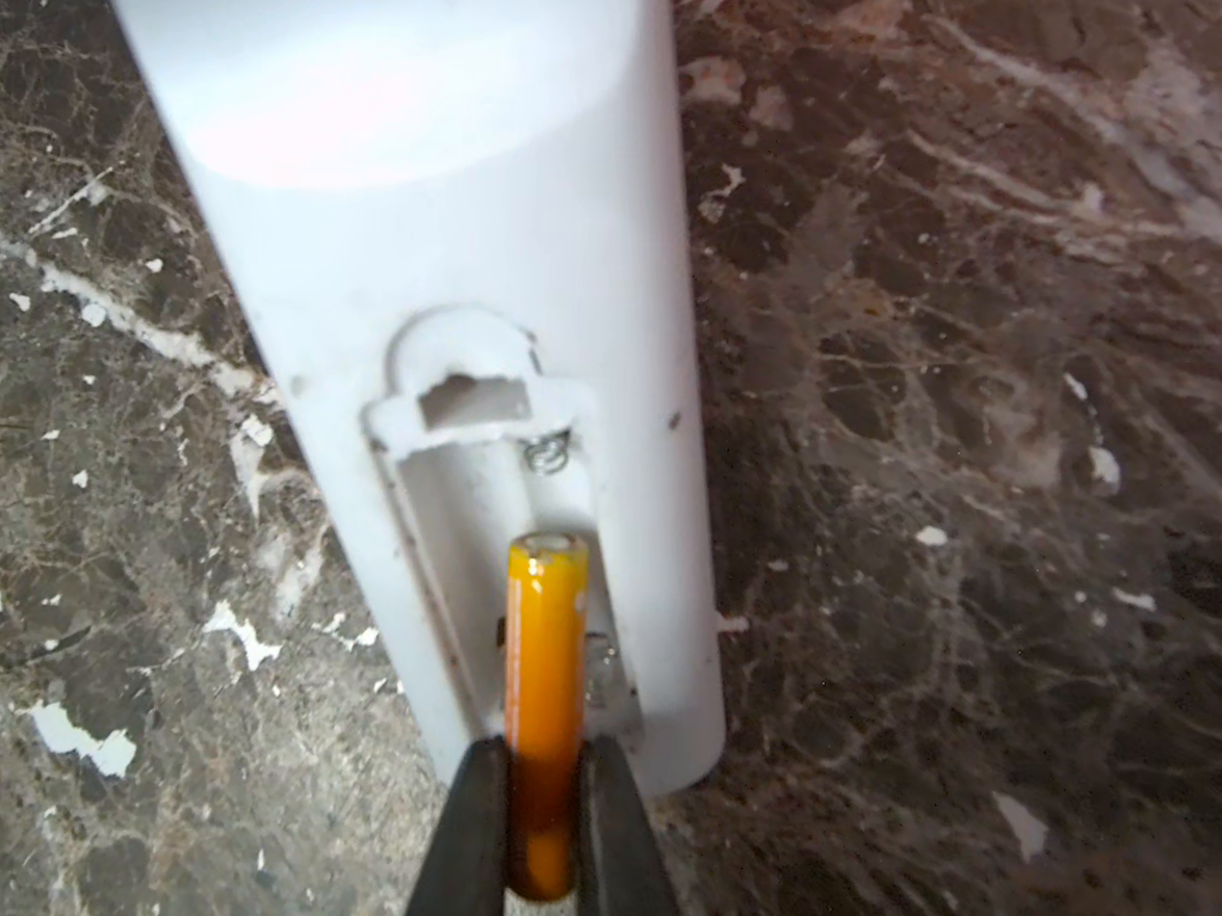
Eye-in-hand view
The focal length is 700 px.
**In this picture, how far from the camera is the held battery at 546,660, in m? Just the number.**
0.083

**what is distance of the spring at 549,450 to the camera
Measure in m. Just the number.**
0.084

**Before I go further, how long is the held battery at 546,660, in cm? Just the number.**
4.3

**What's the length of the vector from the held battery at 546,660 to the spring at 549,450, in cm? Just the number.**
2.3

